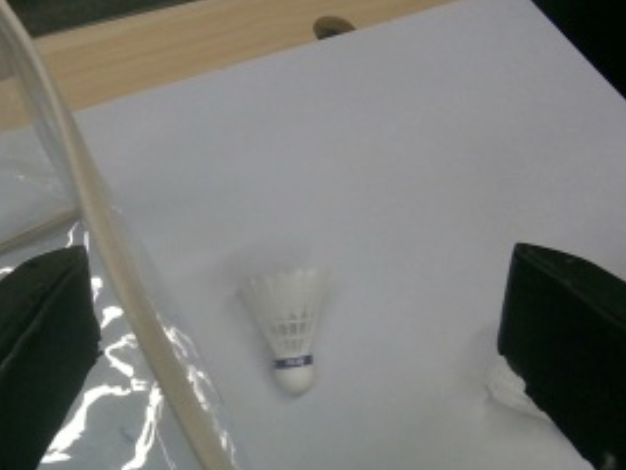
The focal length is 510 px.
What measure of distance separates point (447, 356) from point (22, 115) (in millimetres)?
371

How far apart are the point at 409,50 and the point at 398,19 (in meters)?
0.04

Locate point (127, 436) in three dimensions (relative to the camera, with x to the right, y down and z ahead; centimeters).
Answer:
(-11.3, 12.3, 29.5)

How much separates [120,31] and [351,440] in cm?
40.1

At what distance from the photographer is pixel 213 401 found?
323 millimetres

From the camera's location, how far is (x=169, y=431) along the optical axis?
0.999 ft

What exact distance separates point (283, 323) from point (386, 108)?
0.828 feet

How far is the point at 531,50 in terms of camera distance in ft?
1.93

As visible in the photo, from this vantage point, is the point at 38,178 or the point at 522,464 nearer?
the point at 38,178

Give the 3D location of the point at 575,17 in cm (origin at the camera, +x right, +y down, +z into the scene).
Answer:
(32.4, -27.1, 67.9)

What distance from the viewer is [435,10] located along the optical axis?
1.874 feet

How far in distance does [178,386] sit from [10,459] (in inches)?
2.35

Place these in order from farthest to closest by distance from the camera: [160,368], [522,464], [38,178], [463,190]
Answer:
[463,190] > [522,464] > [38,178] > [160,368]

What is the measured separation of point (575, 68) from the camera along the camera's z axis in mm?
594

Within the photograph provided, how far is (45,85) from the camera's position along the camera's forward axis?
139 millimetres

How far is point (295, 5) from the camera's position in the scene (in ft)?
1.77

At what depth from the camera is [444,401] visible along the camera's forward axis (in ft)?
1.23

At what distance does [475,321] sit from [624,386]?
35.1cm

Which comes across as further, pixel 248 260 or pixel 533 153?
pixel 533 153

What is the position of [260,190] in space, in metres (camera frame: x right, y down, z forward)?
(-0.043, -0.035, 0.402)

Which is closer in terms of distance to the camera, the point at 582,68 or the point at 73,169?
the point at 73,169

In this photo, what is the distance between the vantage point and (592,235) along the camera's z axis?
1.614 feet

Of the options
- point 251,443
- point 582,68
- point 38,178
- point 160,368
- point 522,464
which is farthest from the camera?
point 582,68
